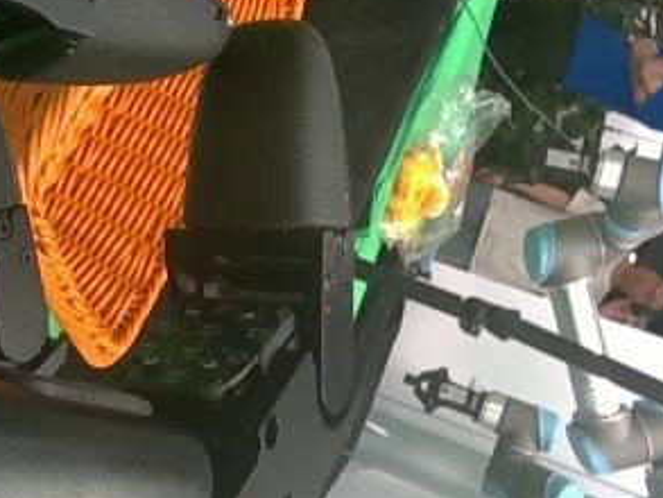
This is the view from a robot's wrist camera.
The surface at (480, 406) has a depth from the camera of 1570 millimeters.
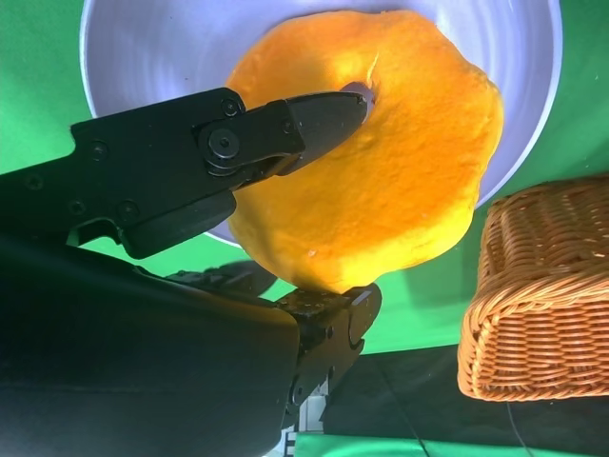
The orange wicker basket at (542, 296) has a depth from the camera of 155 millimeters.
